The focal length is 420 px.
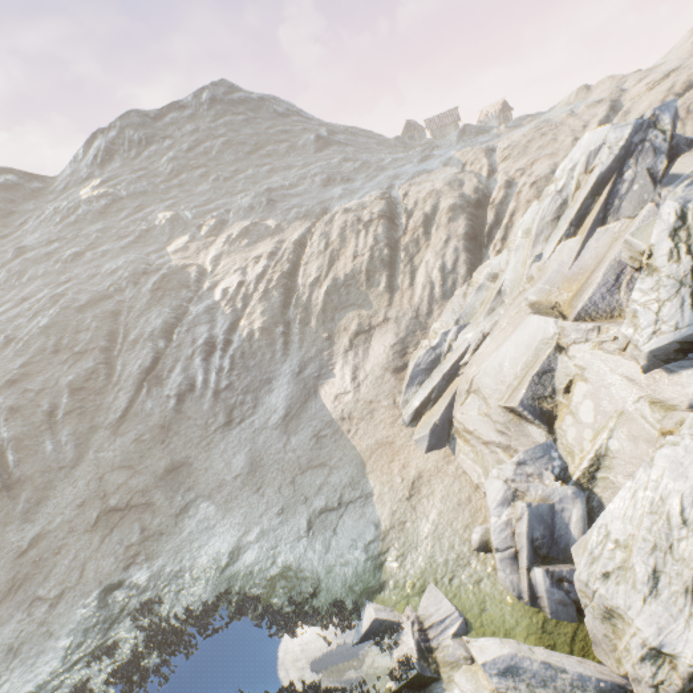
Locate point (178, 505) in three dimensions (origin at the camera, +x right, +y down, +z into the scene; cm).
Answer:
(-929, 879, 2311)

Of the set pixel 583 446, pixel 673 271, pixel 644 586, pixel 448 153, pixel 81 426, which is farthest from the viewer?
pixel 448 153

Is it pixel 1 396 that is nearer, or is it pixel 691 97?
pixel 691 97

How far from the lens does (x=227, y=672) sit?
14.1m

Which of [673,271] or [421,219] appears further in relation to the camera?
[421,219]

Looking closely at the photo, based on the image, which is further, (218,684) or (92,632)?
(92,632)

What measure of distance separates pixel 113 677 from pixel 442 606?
12.6m

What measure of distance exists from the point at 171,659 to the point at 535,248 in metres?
23.4

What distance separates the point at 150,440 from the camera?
27.9 metres

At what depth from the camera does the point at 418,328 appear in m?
27.7

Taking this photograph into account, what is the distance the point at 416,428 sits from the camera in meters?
21.5

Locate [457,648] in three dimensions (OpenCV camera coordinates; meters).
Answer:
(3.20, 8.73, 11.89)

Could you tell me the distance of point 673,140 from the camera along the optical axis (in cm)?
1633

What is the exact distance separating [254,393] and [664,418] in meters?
22.9

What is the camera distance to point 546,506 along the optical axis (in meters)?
13.2

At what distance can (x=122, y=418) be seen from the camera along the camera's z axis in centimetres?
3008

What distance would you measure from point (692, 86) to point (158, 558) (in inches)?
1774

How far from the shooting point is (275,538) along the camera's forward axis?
1912 cm

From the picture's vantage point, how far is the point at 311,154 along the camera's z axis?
80.9 metres

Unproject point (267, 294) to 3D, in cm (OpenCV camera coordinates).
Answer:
(-679, -445, 3674)

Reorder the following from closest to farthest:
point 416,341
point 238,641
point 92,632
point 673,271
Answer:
1. point 673,271
2. point 238,641
3. point 92,632
4. point 416,341

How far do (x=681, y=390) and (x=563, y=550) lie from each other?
5.71 meters

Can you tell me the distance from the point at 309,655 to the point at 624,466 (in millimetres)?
11590
